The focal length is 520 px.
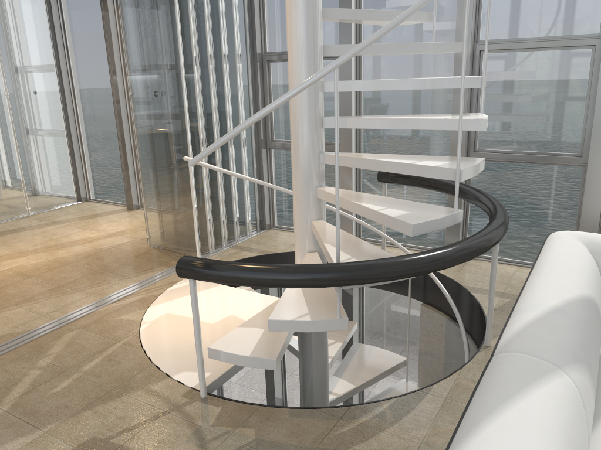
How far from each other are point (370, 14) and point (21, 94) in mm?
4203

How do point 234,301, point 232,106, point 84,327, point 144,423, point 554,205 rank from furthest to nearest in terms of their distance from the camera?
point 232,106 > point 554,205 > point 234,301 > point 84,327 > point 144,423

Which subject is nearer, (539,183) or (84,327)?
(84,327)

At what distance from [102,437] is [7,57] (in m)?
4.68

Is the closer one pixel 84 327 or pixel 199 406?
pixel 199 406

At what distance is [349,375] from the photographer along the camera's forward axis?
4010 millimetres

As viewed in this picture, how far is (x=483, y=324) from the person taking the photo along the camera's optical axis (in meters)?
3.20

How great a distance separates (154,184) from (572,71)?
3.25 metres

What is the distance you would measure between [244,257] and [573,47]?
2.80m

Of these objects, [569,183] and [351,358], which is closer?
[569,183]

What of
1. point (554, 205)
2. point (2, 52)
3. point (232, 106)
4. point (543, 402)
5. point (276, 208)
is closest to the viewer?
point (543, 402)

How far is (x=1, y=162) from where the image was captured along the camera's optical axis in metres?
5.48

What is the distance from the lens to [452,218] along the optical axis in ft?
7.99

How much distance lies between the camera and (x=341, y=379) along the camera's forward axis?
3958mm

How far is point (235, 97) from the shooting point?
14.7 feet

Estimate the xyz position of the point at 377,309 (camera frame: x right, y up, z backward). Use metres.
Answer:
(0.70, -0.78, -4.79)

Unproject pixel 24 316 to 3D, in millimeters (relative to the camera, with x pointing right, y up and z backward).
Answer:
(-1777, -589, -3357)

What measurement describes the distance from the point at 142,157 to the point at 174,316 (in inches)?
66.3

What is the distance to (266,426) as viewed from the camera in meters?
2.23

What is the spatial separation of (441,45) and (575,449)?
2.49m

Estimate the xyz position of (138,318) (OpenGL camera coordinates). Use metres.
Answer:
(-1.02, -0.59, -3.27)

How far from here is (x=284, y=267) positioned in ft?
6.95

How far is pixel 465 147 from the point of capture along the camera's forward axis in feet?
12.6
